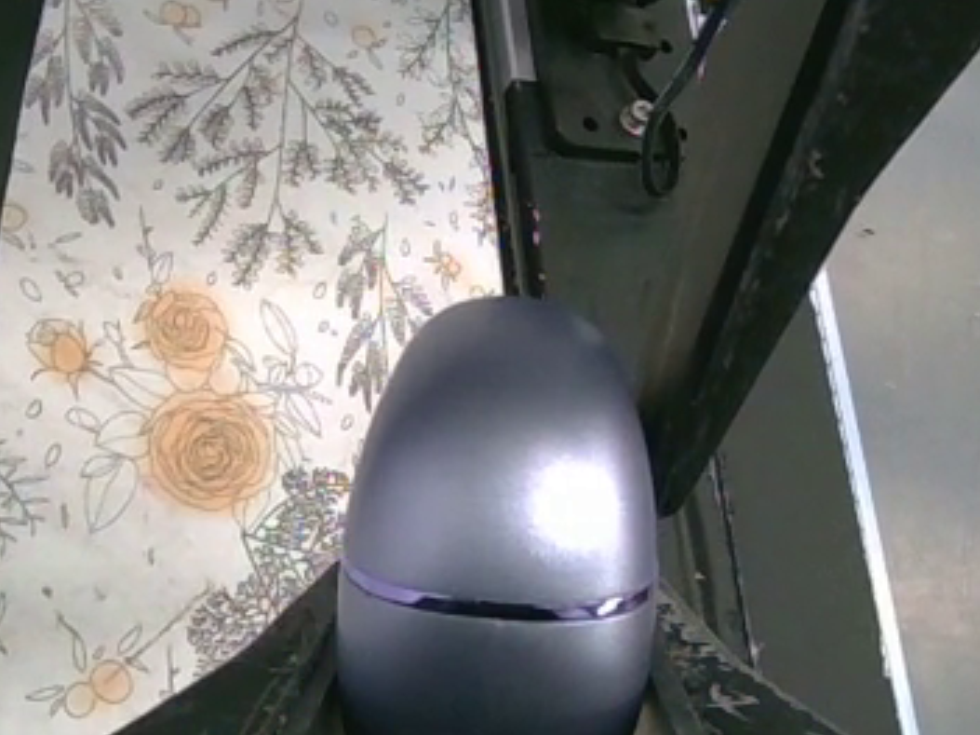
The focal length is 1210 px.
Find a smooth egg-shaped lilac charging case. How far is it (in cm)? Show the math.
Pixel: (492, 638)
Edges: (343, 558), (655, 573)
Span in pixels = √((655 − 343)² + (573 − 558)²) = 312 px
True span ≈ 2.6 cm
Distance from the camera = focal length × true span / span in pixels = 1210 × 2.6 / 312 = 10.1 cm
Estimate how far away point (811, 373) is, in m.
0.476
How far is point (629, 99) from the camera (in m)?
0.477
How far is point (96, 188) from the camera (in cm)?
39.6
